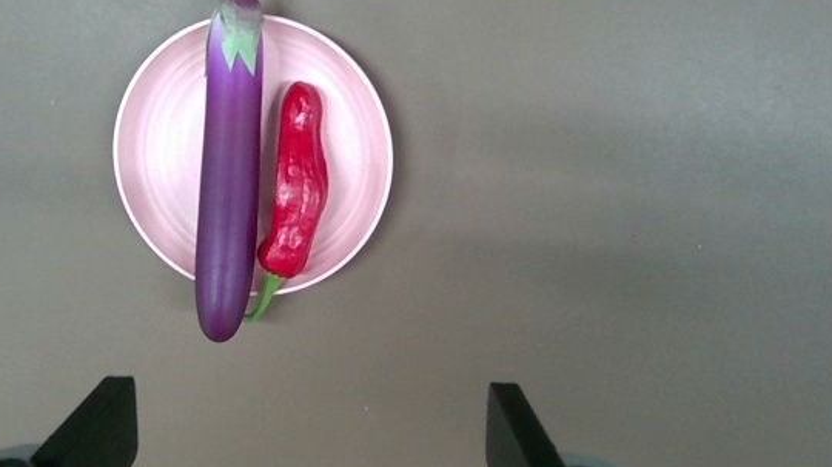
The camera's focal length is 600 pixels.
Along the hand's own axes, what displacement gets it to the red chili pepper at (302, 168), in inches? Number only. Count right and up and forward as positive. [-1, 2, 10]
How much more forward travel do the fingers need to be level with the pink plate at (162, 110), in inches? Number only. 11
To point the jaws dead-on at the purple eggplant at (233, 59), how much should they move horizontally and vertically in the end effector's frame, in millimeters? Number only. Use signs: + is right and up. [-63, 125]
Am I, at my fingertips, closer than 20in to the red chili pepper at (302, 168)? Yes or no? Yes.
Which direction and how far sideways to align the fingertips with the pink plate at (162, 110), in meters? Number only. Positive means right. -0.13
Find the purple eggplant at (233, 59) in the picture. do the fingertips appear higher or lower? Lower.
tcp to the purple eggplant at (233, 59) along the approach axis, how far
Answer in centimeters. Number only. 22
